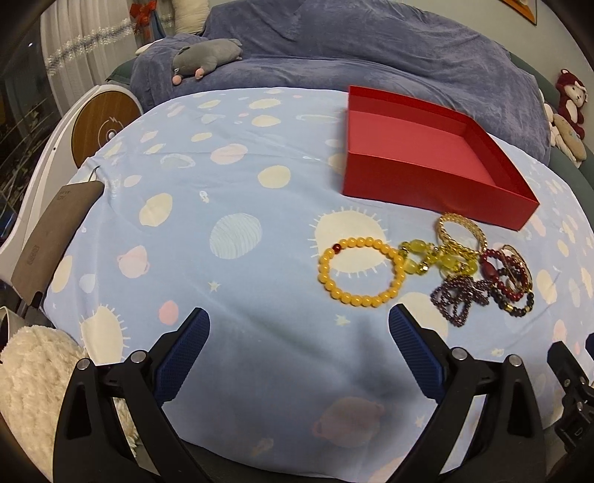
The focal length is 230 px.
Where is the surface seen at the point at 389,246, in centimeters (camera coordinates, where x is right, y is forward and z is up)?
(7.3, 17.1, -0.4)

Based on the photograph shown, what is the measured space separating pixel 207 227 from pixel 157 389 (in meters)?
0.15

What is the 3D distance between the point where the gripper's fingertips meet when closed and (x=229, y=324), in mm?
51

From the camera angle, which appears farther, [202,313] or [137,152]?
[137,152]

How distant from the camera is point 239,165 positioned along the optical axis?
246mm

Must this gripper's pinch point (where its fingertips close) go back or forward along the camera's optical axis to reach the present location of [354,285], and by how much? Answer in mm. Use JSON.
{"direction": "forward", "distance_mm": 28}

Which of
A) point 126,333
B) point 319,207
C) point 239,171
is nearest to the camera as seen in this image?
point 126,333

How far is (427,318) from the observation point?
0.460 feet

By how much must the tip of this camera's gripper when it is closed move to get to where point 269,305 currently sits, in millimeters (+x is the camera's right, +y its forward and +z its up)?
(-19, 20, -9)

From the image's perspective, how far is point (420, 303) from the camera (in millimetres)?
148

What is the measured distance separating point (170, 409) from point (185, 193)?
0.20 meters

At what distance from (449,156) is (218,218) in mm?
328

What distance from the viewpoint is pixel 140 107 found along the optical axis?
821 millimetres

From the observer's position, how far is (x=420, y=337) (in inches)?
3.09

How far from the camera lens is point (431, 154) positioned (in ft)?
0.89

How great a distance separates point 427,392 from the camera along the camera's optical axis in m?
0.06

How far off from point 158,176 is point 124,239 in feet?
0.33

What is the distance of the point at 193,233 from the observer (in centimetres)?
18.8

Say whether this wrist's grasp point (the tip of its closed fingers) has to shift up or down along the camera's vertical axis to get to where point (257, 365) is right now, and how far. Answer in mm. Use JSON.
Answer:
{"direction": "down", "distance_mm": 42}

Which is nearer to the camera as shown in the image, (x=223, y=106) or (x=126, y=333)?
(x=126, y=333)

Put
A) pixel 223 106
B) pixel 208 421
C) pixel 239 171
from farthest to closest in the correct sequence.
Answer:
pixel 223 106
pixel 239 171
pixel 208 421

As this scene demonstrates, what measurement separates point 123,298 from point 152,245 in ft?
0.19

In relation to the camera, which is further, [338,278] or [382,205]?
[382,205]

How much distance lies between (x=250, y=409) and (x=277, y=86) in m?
0.98

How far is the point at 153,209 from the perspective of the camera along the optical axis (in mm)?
209

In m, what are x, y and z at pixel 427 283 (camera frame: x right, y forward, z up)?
(0.102, 0.157, -0.033)

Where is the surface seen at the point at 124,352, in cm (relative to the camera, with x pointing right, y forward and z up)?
(-13.0, 12.0, -8.3)
